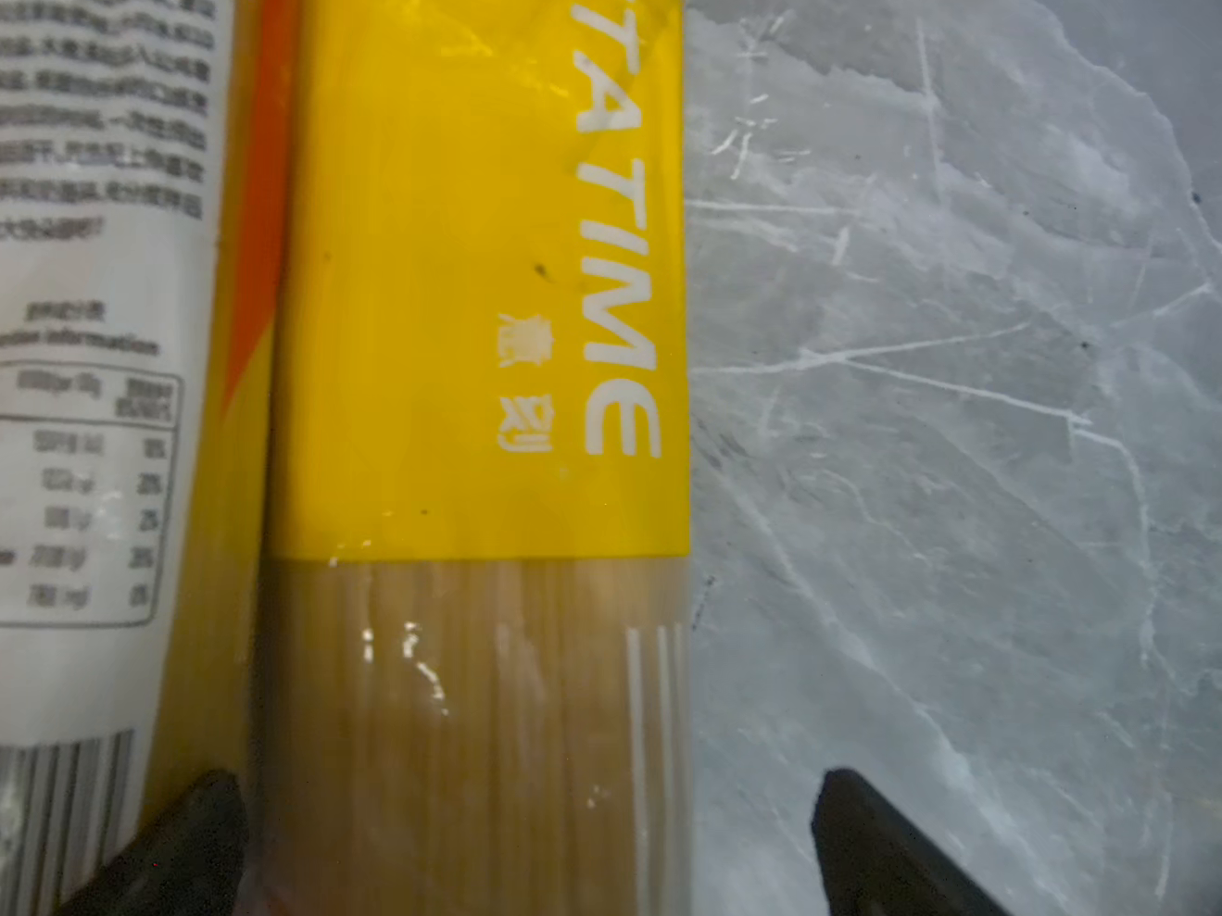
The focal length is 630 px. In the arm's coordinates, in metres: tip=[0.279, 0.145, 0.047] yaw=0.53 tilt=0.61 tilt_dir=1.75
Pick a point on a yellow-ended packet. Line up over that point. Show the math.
Yellow-ended packet: pixel (481, 295)
Spot straight below the gripper: (529, 802)
Error right in the picture: about -0.007 m
Error up in the picture: about 0.073 m
Picture right, in the arm's axes = (cos(yaw), sin(yaw)) = (cos(0.53), sin(0.53)) = (0.863, 0.506)
Picture up, in the arm's axes = (-sin(yaw), cos(yaw)) = (-0.506, 0.863)
Move = error right * picture right + error up * picture up = -0.007 * (0.863, 0.506) + 0.073 * (-0.506, 0.863) = (-0.043, 0.059) m
New position = tip + move = (0.279, 0.145) + (-0.043, 0.059) = (0.236, 0.204) m
Distance to move = sqrt((-0.043)^2 + 0.059^2) = 0.073 m
Lined up to begin with (within 0.02 m)? 0.073 >= 0.02, so no
